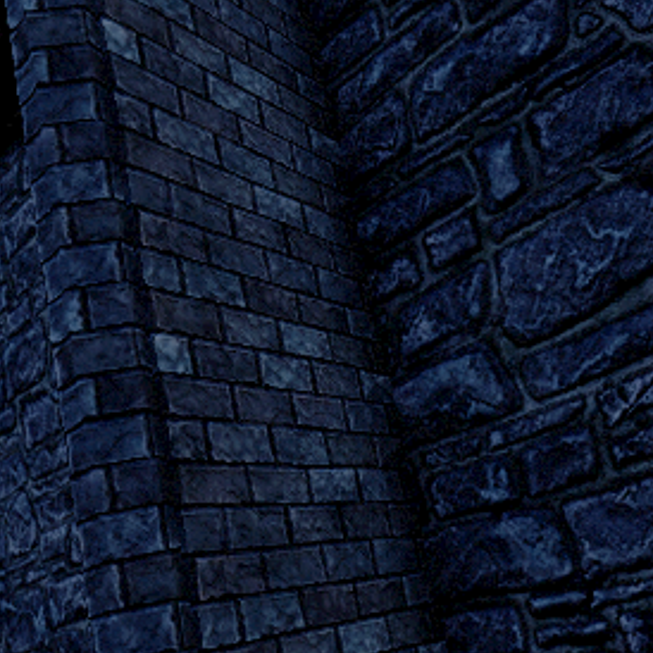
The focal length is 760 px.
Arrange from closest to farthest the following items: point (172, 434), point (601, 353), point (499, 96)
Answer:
point (172, 434) < point (601, 353) < point (499, 96)

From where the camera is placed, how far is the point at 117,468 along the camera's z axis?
2.96 meters

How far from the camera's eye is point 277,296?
3904mm

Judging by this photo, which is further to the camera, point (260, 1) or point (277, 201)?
point (260, 1)

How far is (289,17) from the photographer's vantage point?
16.6 ft

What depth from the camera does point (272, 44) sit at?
479cm

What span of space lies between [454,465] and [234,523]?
1382 millimetres

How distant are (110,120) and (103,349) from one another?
1.07 meters

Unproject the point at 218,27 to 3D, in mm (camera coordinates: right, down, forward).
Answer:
(-555, -1508, 4428)

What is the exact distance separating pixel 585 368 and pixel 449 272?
37.8 inches

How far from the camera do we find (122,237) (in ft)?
11.0

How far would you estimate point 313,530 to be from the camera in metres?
3.42

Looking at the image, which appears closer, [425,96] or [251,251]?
[251,251]

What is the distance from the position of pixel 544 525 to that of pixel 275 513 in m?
1.33

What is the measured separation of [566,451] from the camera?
3572 millimetres

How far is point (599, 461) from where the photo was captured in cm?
345

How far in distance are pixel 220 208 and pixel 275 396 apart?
0.95 metres

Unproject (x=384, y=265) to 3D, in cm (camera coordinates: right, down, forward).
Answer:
(34, -31, 453)

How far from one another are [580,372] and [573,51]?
1.56 m

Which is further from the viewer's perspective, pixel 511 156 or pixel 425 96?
pixel 425 96

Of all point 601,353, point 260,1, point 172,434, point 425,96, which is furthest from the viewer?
point 260,1

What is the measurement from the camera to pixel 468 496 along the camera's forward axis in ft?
12.7

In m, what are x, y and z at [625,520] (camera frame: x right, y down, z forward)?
(1.37, 0.89, 3.31)
